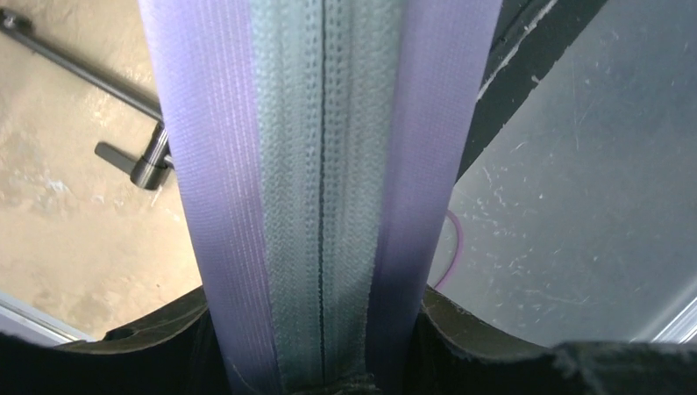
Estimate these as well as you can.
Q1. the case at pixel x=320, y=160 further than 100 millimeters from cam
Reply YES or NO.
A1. NO

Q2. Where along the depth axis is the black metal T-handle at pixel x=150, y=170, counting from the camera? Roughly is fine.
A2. 395 millimeters

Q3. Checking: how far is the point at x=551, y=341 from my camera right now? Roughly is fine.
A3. 536 millimeters

